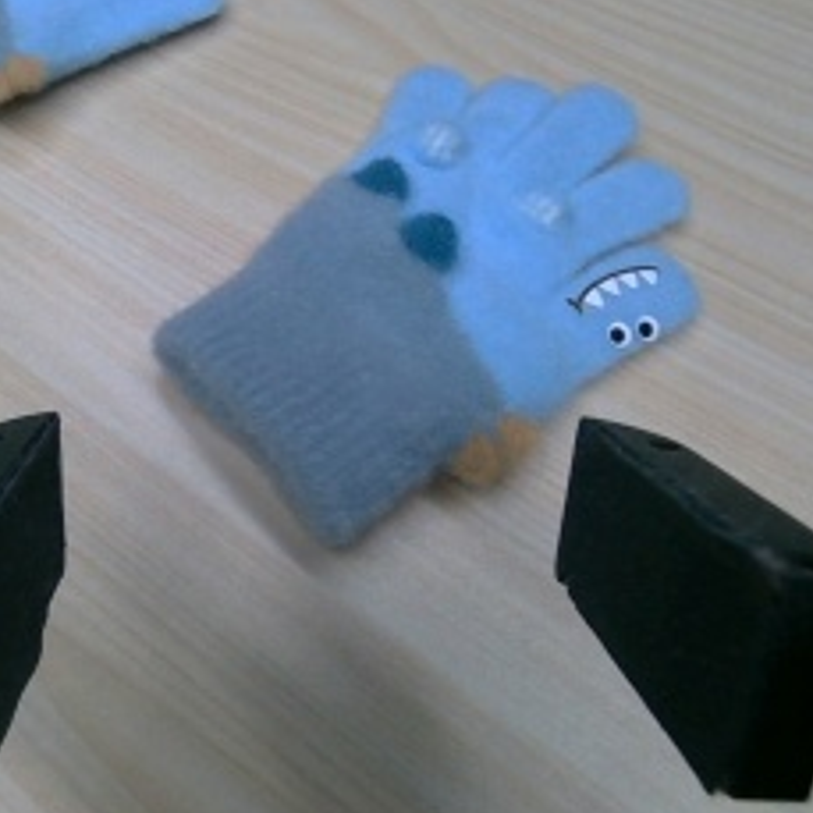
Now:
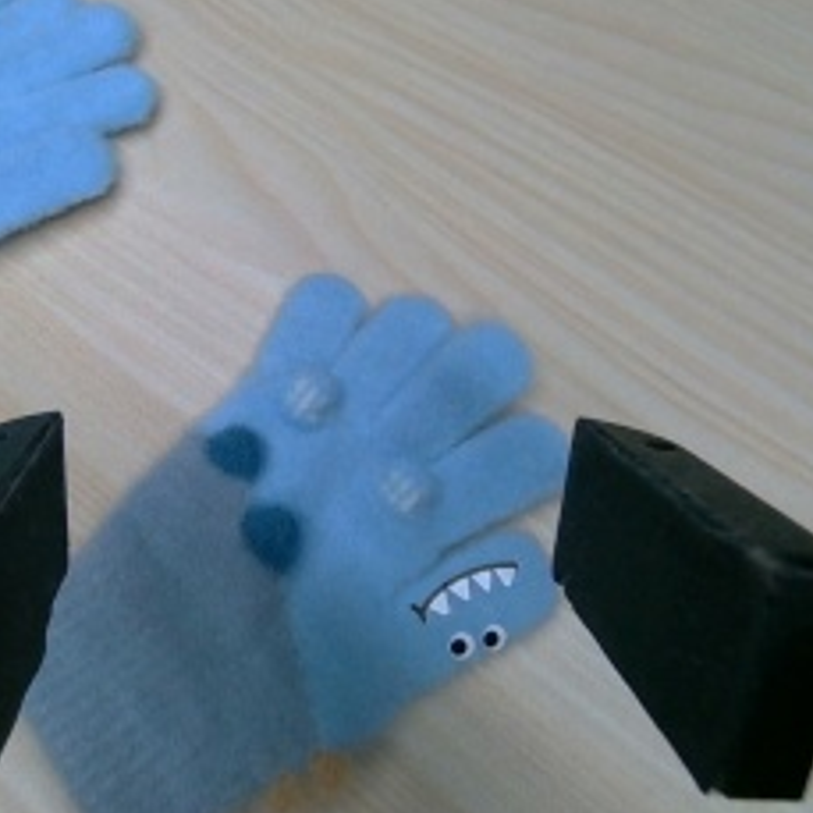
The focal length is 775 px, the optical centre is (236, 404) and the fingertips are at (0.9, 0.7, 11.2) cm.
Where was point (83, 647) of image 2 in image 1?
[267, 330]
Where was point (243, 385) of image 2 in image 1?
[374, 139]
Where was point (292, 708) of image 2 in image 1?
[475, 377]
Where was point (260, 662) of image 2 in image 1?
[436, 343]
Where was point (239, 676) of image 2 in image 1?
[418, 354]
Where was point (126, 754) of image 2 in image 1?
[326, 410]
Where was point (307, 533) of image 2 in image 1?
[460, 242]
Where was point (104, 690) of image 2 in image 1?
[294, 361]
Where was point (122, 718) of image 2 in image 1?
[317, 382]
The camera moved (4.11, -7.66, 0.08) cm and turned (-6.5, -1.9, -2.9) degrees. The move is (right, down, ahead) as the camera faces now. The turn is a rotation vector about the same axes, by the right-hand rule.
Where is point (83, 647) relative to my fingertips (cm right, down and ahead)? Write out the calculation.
In image 1: (267, 330)
Lens distortion: small
Corrected for the turn = (267, 330) rotated by (6.5, 1.9, 2.9) degrees = (300, 242)
Parallax in y = 242 − 647 = -405 px
Pixels from centre = 242 − 404 = -162 px
Depth = (focal length × move down − pixels from centre × move ahead) ÷ parallax = (775 × (-7.66) − (-162) × 0.08) ÷ (-405) = (-5936.5 − (-12.96)) ÷ (-405) = -5923.54 ÷ (-405) = 14.6 cm
Right of the camera = (x − centre x) × depth ÷ focal length = (83 − 236) × 14.6 ÷ 775 = -2.9 cm
Down from the camera = (y − centre y) × depth ÷ focal length = (647 − 404) × 14.6 ÷ 775 = 4.6 cm
Offset = (right, down, depth) − fingertips = (-2.9, 4.6, 14.6) − (0.9, 0.7, 11.2) = (-3.8, 3.9, 3.4) cm
Between the fingers? no
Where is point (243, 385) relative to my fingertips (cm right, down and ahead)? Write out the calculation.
In image 1: (374, 139)
Lens distortion: small
Corrected for the turn = (374, 139) rotated by (6.5, 1.9, 2.9) degrees = (424, 43)
Parallax in y = 43 − 385 = -342 px
Pixels from centre = 43 − 404 = -361 px
Depth = (focal length × move down − pixels from centre × move ahead) ÷ parallax = (775 × (-7.66) − (-361) × 0.08) ÷ (-342) = (-5936.5 − (-28.88)) ÷ (-342) = -5907.62 ÷ (-342) = 17.3 cm
Right of the camera = (x − centre x) × depth ÷ focal length = (243 − 236) × 17.3 ÷ 775 = 0.2 cm
Down from the camera = (y − centre y) × depth ÷ focal length = (385 − 404) × 17.3 ÷ 775 = -0.4 cm
Offset = (right, down, depth) − fingertips = (0.2, -0.4, 17.3) − (0.9, 0.7, 11.2) = (-0.7, -1.1, 6.1) cm
Between the fingers? no
